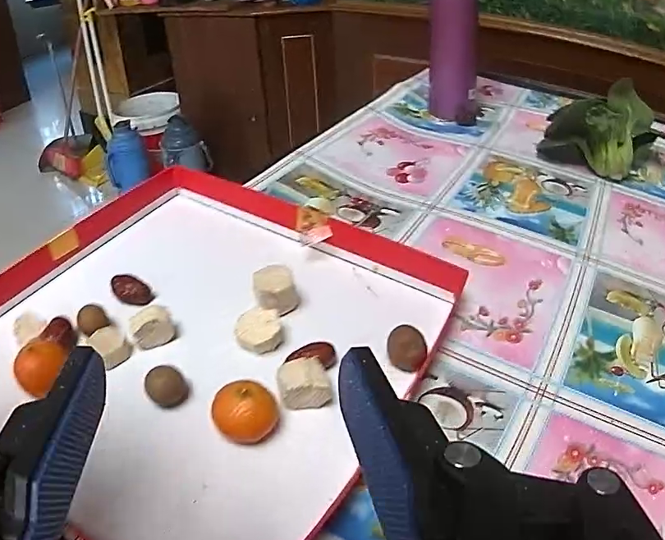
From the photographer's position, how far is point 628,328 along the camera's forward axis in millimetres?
317

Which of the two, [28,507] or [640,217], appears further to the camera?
[640,217]

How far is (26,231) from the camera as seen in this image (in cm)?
169.6

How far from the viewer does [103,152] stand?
2079 millimetres

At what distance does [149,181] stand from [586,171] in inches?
17.52

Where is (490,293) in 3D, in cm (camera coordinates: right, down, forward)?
(11.4, 1.8, 35.1)

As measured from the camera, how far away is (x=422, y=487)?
80 millimetres

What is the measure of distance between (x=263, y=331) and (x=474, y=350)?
0.134 metres

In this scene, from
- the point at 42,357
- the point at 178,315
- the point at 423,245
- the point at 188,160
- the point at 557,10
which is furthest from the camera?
the point at 188,160

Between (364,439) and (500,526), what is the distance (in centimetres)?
4.0

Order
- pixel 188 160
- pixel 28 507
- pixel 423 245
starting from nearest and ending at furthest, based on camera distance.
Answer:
1. pixel 28 507
2. pixel 423 245
3. pixel 188 160

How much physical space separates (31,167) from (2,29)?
1493mm

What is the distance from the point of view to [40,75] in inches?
133.22

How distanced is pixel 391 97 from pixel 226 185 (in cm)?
31.6

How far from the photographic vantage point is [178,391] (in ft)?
0.835

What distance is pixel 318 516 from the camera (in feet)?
0.714

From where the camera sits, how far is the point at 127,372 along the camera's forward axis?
0.893ft

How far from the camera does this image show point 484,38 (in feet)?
4.074

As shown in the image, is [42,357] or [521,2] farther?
[521,2]

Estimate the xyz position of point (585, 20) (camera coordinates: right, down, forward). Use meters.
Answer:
(0.738, -0.643, 1.148)

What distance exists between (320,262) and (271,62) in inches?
51.71

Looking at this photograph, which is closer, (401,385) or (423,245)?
(401,385)

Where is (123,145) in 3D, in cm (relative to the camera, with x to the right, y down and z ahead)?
(-71.8, -43.2, 160.8)
